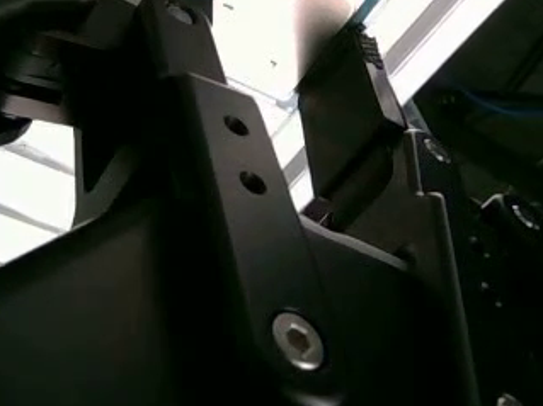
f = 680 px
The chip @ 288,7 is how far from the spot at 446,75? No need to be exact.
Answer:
47 inches.
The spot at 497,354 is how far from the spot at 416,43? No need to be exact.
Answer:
8 inches.
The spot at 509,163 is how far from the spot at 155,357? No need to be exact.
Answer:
56 inches.
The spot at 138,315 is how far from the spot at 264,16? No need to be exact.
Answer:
4 inches.
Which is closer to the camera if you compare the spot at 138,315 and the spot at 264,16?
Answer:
The spot at 138,315.
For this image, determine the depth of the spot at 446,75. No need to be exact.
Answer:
50 inches.
